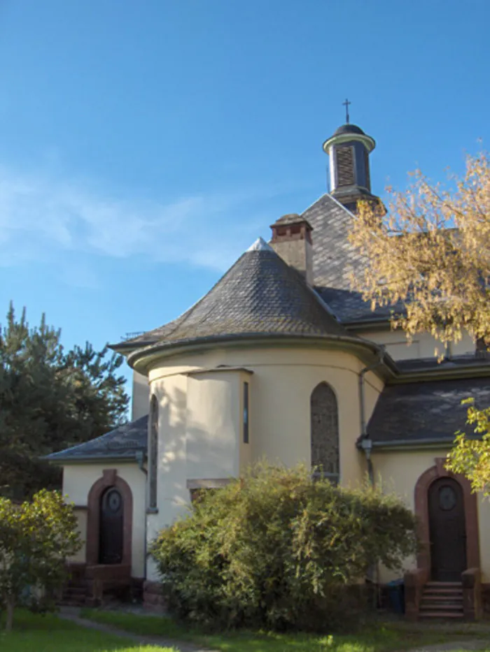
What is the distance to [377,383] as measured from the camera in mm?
17625

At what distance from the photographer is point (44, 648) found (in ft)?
33.3

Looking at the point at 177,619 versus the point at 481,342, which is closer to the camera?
the point at 177,619

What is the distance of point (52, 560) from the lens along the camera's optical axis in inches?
482

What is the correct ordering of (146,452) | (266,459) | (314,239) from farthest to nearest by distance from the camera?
(314,239) → (146,452) → (266,459)

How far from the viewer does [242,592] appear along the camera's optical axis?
11406 mm

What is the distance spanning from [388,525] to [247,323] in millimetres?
5154

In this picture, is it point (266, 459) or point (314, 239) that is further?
point (314, 239)

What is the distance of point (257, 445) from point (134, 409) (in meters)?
6.80

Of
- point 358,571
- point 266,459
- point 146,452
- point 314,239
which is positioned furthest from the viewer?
point 314,239

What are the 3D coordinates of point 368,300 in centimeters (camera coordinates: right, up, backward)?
(318, 67, -1936)

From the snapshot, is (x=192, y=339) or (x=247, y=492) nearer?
(x=247, y=492)

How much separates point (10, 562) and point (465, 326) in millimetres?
8482

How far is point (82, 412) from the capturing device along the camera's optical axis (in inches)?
1099

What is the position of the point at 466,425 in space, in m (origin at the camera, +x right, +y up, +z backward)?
(4.53, -2.05, -15.38)

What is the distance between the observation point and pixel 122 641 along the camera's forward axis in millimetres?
11062

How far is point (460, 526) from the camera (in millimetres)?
14906

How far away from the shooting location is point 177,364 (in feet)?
51.3

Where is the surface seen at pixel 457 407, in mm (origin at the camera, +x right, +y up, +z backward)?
(4620, -1781, -16359)

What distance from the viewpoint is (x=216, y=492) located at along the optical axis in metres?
12.5

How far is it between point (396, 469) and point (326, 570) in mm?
5121

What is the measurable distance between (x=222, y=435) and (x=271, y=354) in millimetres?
1949

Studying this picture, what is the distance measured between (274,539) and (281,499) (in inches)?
24.1
